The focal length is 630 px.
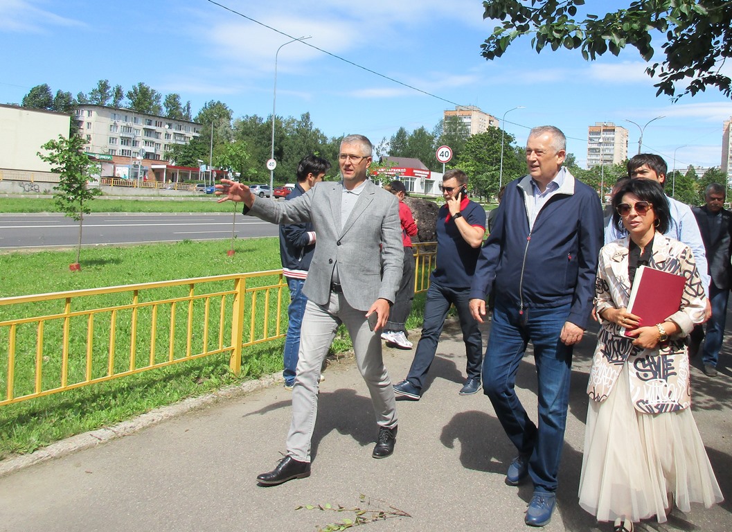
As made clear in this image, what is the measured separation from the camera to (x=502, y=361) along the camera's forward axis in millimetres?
3529

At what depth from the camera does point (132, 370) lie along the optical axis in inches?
188

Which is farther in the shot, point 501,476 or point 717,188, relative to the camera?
point 717,188

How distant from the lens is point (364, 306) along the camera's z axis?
379 cm

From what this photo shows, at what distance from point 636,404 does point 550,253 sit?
856 mm

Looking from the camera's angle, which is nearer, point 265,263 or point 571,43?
point 571,43

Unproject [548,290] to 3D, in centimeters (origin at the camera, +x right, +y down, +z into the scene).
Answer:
(96, 13, 333)

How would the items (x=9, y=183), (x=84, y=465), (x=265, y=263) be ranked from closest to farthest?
(x=84, y=465) < (x=265, y=263) < (x=9, y=183)

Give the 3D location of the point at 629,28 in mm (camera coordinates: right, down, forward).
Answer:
(2360, -2121, 5652)

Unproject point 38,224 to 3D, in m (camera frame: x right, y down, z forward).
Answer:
(-11.09, -1.42, 21.39)

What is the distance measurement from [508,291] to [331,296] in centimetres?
106

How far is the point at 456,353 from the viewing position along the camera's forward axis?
22.9 ft

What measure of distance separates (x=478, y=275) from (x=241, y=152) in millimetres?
19783

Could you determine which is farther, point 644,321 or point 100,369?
point 100,369

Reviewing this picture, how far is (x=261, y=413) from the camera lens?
4766 millimetres

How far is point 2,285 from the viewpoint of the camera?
32.2 feet

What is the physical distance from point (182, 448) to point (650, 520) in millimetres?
2794

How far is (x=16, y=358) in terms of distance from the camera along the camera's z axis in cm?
589

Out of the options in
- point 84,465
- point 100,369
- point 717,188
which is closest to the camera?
point 84,465

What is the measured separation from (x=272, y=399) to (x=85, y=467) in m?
1.63

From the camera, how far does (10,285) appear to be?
9.84 metres

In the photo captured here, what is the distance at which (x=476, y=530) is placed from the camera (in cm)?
317

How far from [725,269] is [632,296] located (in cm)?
456
